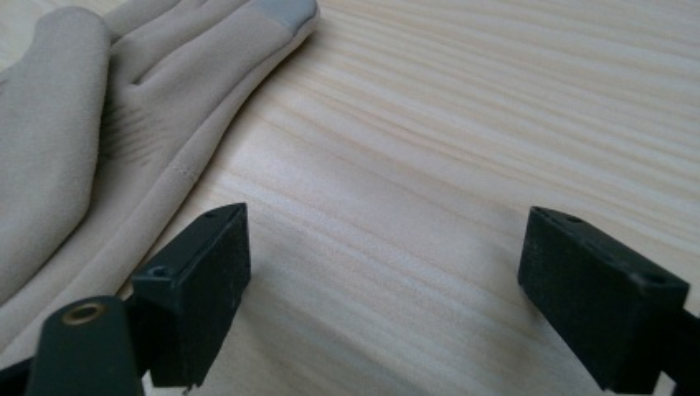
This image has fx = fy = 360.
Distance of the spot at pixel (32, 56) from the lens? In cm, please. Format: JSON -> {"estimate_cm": 11.6}
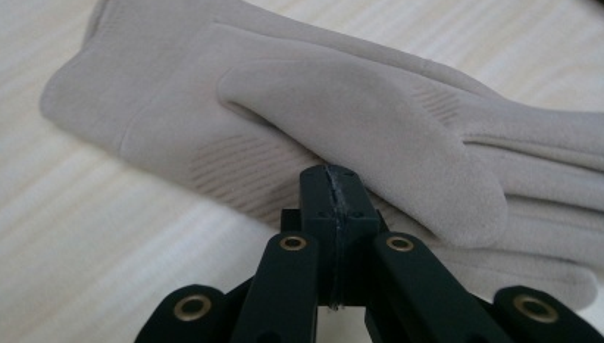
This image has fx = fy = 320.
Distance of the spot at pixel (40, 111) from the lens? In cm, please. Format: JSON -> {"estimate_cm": 14.2}
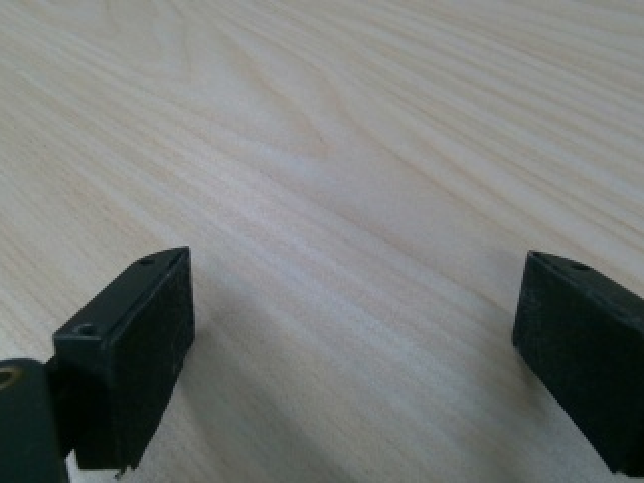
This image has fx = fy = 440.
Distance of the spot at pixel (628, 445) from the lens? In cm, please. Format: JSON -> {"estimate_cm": 6.3}
